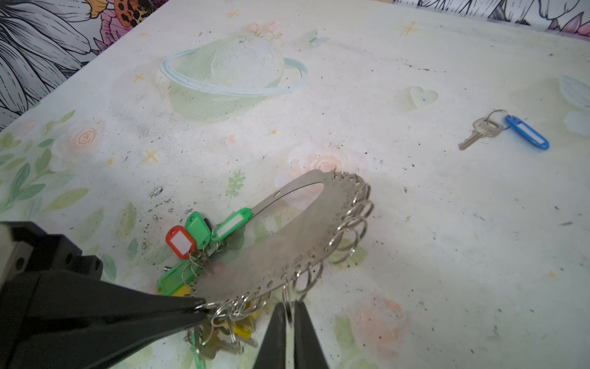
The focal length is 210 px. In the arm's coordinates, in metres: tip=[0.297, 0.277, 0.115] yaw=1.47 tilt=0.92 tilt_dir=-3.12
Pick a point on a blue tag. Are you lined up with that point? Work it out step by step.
Blue tag: at (521, 127)
Spot straight below the gripper: (306, 306)
Error right in the image ≈ 0.242 m
Error up in the image ≈ 0.162 m
Image right, in the arm's axes = (cos(yaw), sin(yaw)) = (cos(1.47), sin(1.47)) = (0.101, 0.995)
Image up, in the arm's axes = (-sin(yaw), cos(yaw)) = (-0.995, 0.101)
Move = error right · image right + error up · image up = 0.242 · (0.101, 0.995) + 0.162 · (-0.995, 0.101) = (-0.137, 0.257) m
Goal = tip + move = (0.297, 0.277) + (-0.137, 0.257) = (0.160, 0.534) m
Length of the move = √((-0.137)² + 0.257²) = 0.291 m
Lined up (within 0.02 m)? 0.291 ≥ 0.02, so no
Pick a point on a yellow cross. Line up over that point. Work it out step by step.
Yellow cross: at (150, 154)
Spot straight below the gripper: (306, 306)
Error right in the image ≈ -0.215 m
Error up in the image ≈ 0.183 m
Image right, in the arm's axes = (cos(yaw), sin(yaw)) = (cos(1.47), sin(1.47)) = (0.101, 0.995)
Image up, in the arm's axes = (-sin(yaw), cos(yaw)) = (-0.995, 0.101)
Move = error right · image right + error up · image up = -0.215 · (0.101, 0.995) + 0.183 · (-0.995, 0.101) = (-0.204, -0.195) m
Goal = tip + move = (0.297, 0.277) + (-0.204, -0.195) = (0.093, 0.082) m
Length of the move = √((-0.204)² + (-0.195)²) = 0.282 m
Already lined up (within 0.02 m)? 0.282 ≥ 0.02, so no
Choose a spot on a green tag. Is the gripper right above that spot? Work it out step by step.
Green tag: at (236, 220)
Spot straight below the gripper: (306, 306)
Error right in the image ≈ -0.069 m
Error up in the image ≈ 0.076 m
Image right, in the arm's axes = (cos(yaw), sin(yaw)) = (cos(1.47), sin(1.47)) = (0.101, 0.995)
Image up, in the arm's axes = (-sin(yaw), cos(yaw)) = (-0.995, 0.101)
Move = error right · image right + error up · image up = -0.069 · (0.101, 0.995) + 0.076 · (-0.995, 0.101) = (-0.083, -0.061) m
Goal = tip + move = (0.297, 0.277) + (-0.083, -0.061) = (0.214, 0.216) m
Length of the move = √((-0.083)² + (-0.061)²) = 0.103 m
Lined up (within 0.02 m)? 0.103 ≥ 0.02, so no
